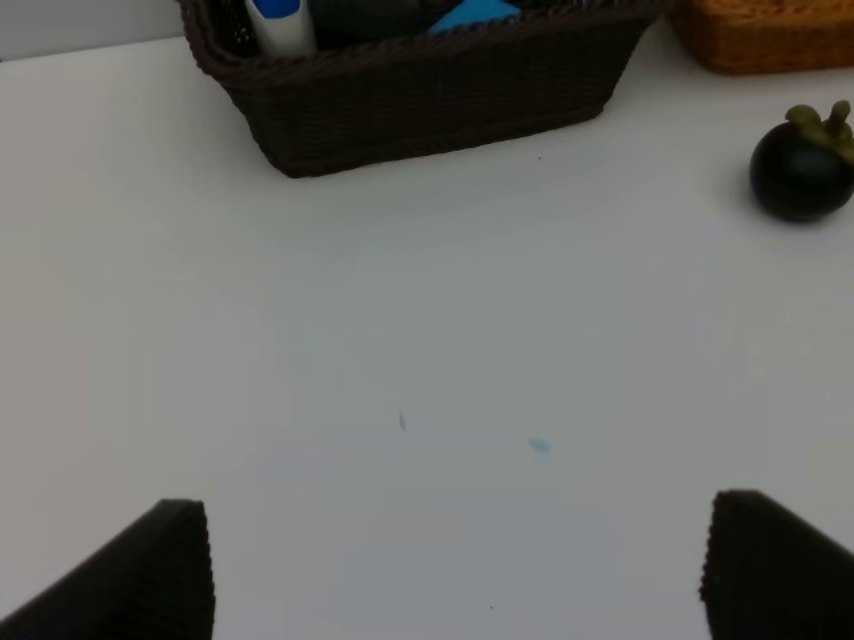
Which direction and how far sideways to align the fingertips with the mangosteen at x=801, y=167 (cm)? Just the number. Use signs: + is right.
20.9
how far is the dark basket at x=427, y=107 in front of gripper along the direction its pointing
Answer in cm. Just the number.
40.3
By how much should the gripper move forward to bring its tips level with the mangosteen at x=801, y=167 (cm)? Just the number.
36.3
